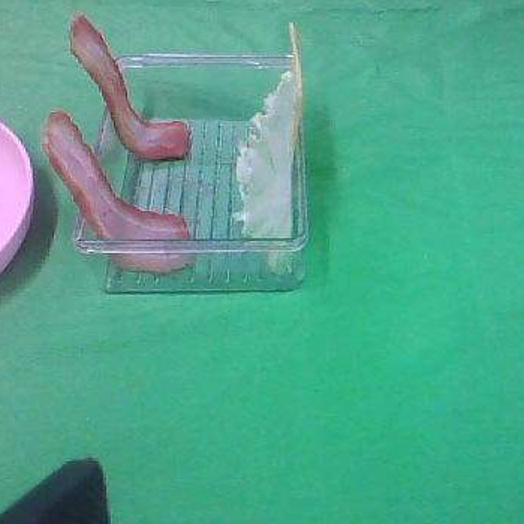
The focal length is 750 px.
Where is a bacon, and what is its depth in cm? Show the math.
Position in the image: (151, 139)
Opposite edges: (71, 44), (177, 158)
Size in the image = sqrt((177 - 71)^2 + (158 - 44)^2) = 156 px
Physical size: about 10.3 cm
Distance = focal length * physical size / size in the image = 750 * 10.3 / 156 = 49.5 cm
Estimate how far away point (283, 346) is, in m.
0.436
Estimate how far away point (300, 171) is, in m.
0.490
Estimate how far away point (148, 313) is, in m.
0.447
